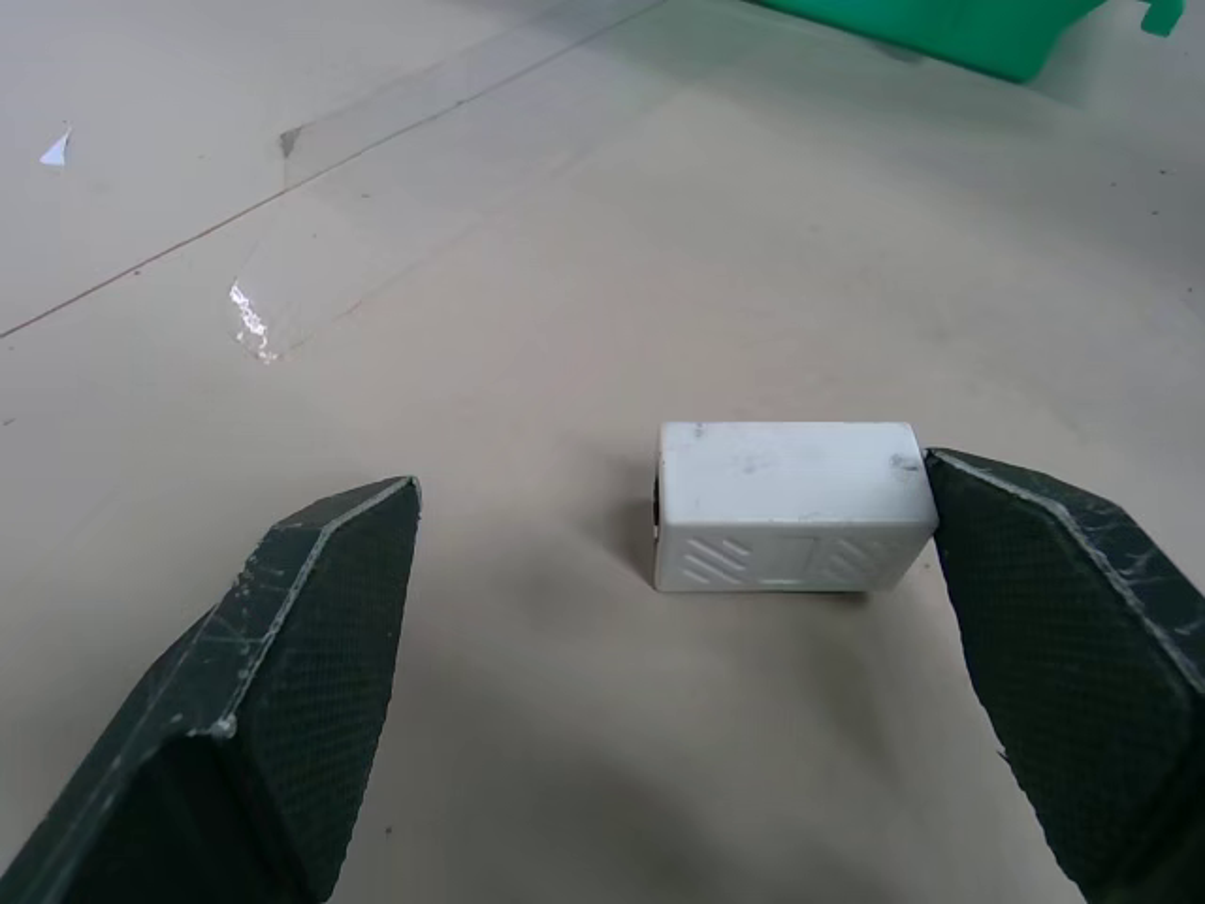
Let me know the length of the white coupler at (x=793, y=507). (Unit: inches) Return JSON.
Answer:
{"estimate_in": 1.4}
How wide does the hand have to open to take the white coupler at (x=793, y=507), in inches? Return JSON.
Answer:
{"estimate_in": 1.0}
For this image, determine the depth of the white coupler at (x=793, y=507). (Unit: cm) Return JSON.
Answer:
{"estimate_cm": 9.4}
